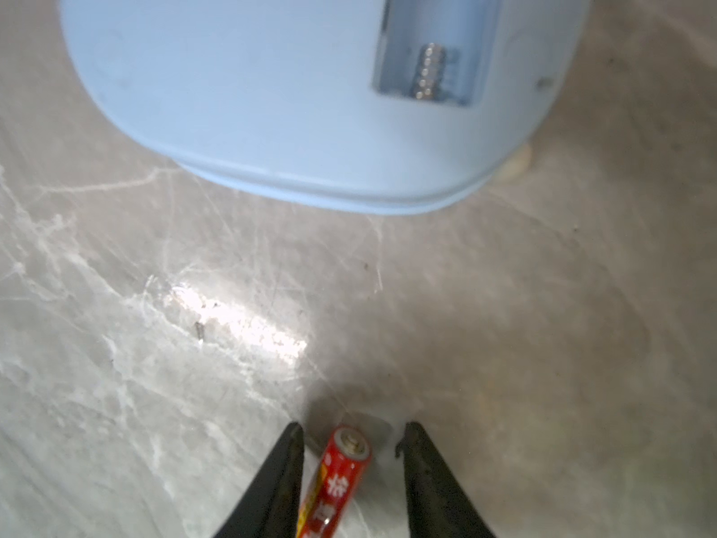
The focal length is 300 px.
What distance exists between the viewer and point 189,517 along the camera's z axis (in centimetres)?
10.9

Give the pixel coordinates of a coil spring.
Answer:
(429, 70)

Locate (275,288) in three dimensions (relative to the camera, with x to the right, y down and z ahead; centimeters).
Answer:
(-2.6, 0.6, 9.5)

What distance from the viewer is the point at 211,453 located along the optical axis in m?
0.105

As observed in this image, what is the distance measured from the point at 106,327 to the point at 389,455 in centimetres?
10.4

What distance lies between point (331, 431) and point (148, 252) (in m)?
0.081

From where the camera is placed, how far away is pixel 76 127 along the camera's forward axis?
9.3cm

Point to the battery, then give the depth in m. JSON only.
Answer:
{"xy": [341, 475], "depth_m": 0.092}

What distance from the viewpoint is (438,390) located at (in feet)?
0.313

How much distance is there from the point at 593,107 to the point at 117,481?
0.191m

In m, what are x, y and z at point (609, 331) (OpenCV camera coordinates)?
(0.072, 0.017, 0.089)

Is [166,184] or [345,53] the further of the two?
[166,184]

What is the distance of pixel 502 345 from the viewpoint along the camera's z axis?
0.092 metres

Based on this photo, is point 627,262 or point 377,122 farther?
point 627,262

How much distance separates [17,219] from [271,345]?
95mm

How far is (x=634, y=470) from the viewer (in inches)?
3.72

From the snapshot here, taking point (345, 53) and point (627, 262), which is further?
point (627, 262)

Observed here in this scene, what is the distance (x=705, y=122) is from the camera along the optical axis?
8.1 cm

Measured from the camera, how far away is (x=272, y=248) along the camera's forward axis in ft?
0.306
